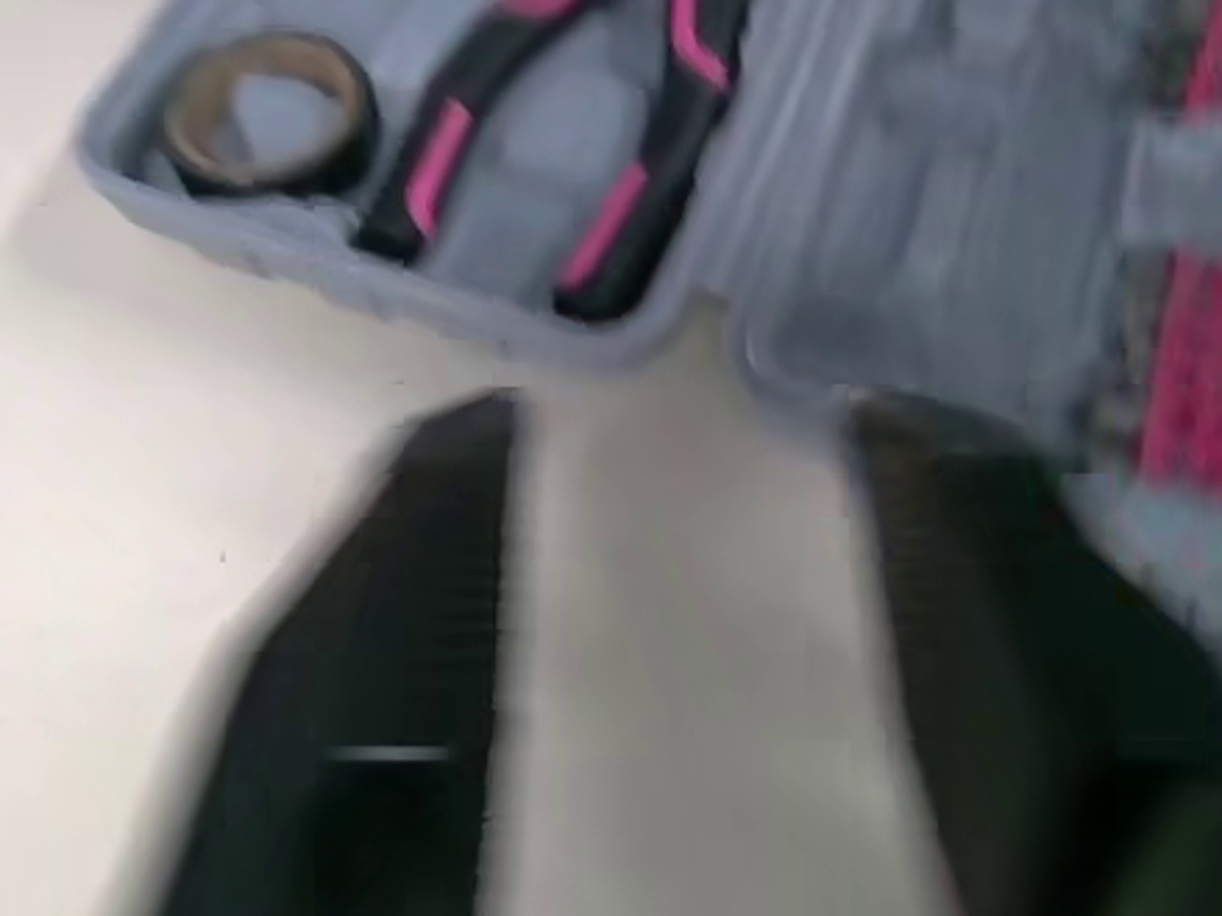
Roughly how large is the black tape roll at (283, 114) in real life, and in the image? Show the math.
Physical span ≈ 4.3 cm
Opposite edges: (165, 114), (377, 114)
Apparent span = 377 − 165 = 212 px
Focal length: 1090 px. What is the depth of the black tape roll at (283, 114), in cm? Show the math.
Depth = focal length × physical span / apparent span = 1090 × 4.3 / 212 = 22.1 cm
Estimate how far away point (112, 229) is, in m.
0.216
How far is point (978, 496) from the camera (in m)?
0.078
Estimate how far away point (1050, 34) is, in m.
0.227
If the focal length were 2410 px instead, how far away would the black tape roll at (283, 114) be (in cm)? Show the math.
Depth = focal length × physical span / apparent span = 2410 × 4.3 / 212 = 48.9 cm
